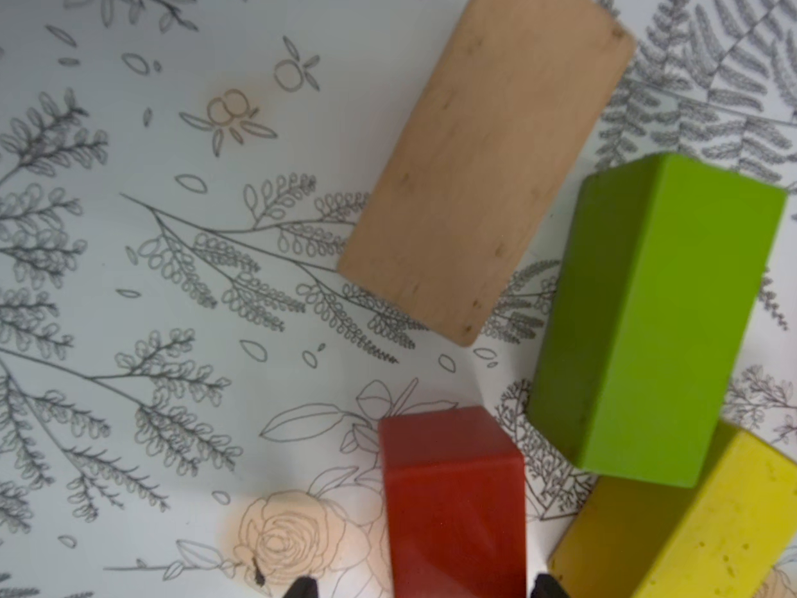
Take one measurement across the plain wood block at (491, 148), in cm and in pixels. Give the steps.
Actual span ≈ 2.9 cm
Opposite edges: (415, 107), (560, 185)
Span in pixels = √((560 − 415)² + (185 − 107)²) = 165 px
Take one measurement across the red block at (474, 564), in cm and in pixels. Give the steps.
Actual span ≈ 2.8 cm
Opposite edges: (392, 572), (525, 560)
Span in pixels = √((525 − 392)² + (572 − 560)²) = 134 px
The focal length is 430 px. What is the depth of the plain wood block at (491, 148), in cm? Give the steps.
Distance from the camera = focal length × actual span ÷ span in pixels = 430 × 2.9 ÷ 165 = 7.6 cm
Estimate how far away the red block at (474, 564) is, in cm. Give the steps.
Distance from the camera = focal length × actual span ÷ span in pixels = 430 × 2.8 ÷ 134 = 9.0 cm
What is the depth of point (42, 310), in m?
0.097
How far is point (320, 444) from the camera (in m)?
0.112
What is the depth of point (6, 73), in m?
0.088
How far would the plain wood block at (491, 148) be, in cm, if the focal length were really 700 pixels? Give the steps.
Distance from the camera = focal length × actual span ÷ span in pixels = 700 × 2.9 ÷ 165 = 12.3 cm
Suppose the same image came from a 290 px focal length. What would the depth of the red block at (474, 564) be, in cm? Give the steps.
Distance from the camera = focal length × actual span ÷ span in pixels = 290 × 2.8 ÷ 134 = 6.1 cm
